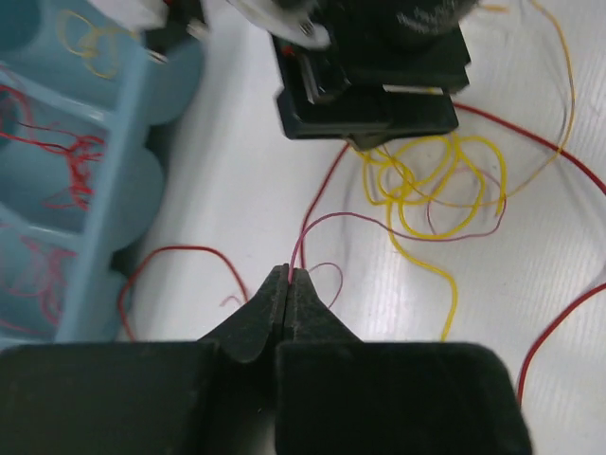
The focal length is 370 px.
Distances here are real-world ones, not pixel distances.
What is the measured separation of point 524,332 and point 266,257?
0.688ft

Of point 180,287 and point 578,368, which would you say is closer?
point 578,368

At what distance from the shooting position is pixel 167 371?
0.033 m

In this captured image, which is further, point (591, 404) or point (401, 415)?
point (591, 404)

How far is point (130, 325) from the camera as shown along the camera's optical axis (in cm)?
40.2

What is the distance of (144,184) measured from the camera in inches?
12.72

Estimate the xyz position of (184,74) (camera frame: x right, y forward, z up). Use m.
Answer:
(-0.103, 0.313, 0.134)

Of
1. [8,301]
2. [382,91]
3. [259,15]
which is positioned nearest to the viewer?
[259,15]

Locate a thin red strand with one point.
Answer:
(295, 248)

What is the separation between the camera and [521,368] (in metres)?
0.261

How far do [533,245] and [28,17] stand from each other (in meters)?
0.546

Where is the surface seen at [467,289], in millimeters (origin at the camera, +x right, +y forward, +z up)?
(119, 272, -42)

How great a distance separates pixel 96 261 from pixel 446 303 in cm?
27.5

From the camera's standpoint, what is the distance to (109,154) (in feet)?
0.907

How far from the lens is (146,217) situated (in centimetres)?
35.1

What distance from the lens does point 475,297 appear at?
10.64 inches

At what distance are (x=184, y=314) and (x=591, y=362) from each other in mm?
339

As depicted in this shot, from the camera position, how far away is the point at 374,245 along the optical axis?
29.7 centimetres
